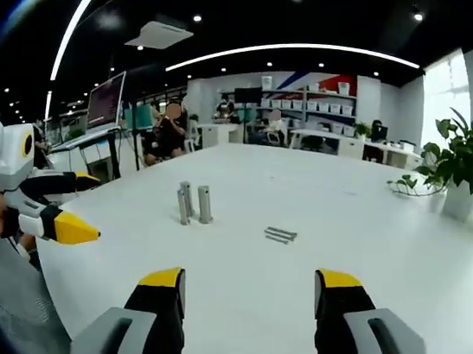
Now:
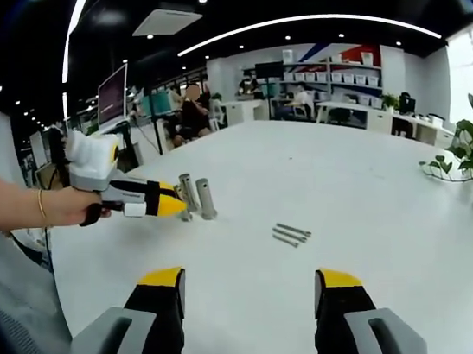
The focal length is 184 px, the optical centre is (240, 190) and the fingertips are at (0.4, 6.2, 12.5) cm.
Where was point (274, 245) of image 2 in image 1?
[266, 244]
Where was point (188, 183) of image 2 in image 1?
[189, 190]
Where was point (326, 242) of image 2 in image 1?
[310, 240]
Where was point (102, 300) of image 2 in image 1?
[102, 295]
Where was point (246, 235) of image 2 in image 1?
[242, 235]
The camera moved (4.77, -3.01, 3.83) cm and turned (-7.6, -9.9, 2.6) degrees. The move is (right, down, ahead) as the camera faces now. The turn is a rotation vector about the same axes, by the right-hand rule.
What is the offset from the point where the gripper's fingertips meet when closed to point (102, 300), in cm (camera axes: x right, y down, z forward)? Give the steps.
In image 1: (102, 295)
Lens distortion: too large to triangulate
Depth by eye ≈ 15.3 cm
Right of the camera ≈ -18.0 cm
Down from the camera ≈ 14.5 cm
Offset = (right, down, depth) - fingertips = (-18.0, 14.5, 15.3) - (0.4, 6.2, 12.5) = (-18.4, 8.3, 2.8) cm
Between the fingers? no
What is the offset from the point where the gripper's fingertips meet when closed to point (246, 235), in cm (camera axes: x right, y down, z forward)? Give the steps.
In image 1: (242, 235)
Lens distortion: small
Corrected for the turn = (242, 235) rotated by (7.6, 9.9, -2.6) degrees = (275, 209)
Shift in x = 275 - 246 = 29 px
Pixels from centre = 275 - 240 = 35 px
Depth = (focal length · move right - pixels from centre · move ahead) / shift = (184 · 4.77 - 35 · 3.83) / 29 = (877.68 - 134.05) / 29 = 743.63 / 29 = 25.6 cm
Right of the camera ≈ 0.9 cm
Down from the camera ≈ 6.5 cm
Offset = (right, down, depth) - fingertips = (0.9, 6.5, 25.6) - (0.4, 6.2, 12.5) = (0.5, 0.3, 13.1) cm
Between the fingers? no
